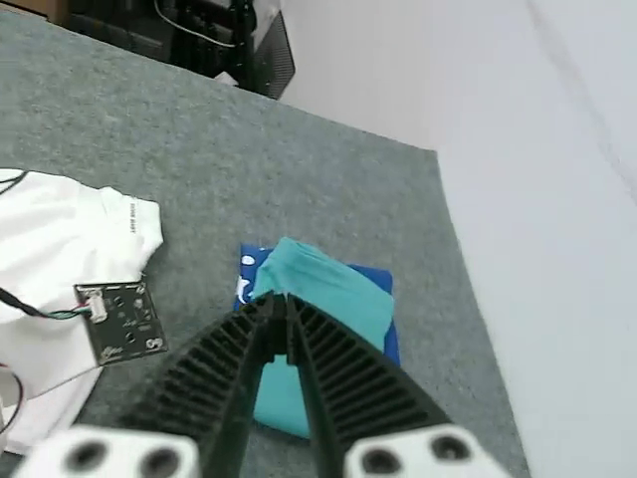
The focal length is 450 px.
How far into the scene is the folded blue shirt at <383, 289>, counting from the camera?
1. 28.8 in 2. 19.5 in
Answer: 2
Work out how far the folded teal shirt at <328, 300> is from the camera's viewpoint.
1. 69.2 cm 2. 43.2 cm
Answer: 2
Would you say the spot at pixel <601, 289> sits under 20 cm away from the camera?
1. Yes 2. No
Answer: 2
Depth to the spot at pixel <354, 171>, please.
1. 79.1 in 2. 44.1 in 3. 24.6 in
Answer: 3
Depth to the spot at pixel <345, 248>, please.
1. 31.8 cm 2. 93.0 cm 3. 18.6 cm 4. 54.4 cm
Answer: 4
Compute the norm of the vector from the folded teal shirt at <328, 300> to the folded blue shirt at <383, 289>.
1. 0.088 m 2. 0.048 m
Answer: 1
